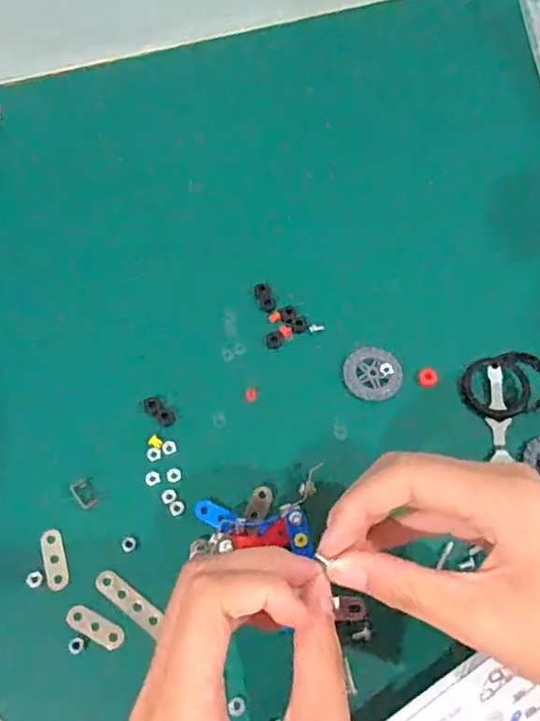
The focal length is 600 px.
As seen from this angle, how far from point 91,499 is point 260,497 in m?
0.087

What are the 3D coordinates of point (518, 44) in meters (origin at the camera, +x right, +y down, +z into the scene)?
(0.194, -0.247, 0.468)

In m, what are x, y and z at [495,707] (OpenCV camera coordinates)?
(0.100, 0.154, 0.267)

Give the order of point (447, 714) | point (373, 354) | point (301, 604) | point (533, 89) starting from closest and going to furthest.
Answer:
1. point (301, 604)
2. point (447, 714)
3. point (373, 354)
4. point (533, 89)

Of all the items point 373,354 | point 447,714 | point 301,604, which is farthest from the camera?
point 373,354

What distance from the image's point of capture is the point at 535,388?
34.7 cm

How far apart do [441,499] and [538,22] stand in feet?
1.413

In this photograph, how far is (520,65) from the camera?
462 millimetres

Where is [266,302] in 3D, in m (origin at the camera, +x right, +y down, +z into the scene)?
(-0.002, -0.035, 0.372)

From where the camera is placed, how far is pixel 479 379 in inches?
13.80

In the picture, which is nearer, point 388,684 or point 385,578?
point 385,578

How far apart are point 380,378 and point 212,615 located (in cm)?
19.5

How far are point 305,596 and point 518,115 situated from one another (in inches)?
15.72

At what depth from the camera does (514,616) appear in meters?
0.206

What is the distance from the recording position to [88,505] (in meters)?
0.311

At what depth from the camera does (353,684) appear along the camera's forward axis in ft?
0.910

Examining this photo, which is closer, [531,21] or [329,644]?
[329,644]

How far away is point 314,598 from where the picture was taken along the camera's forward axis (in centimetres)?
21.4

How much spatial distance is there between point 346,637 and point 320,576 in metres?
0.085

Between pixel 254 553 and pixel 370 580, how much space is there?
4.4cm

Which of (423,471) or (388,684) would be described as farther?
(388,684)

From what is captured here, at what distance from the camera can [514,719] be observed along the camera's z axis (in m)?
0.265

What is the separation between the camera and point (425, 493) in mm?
216
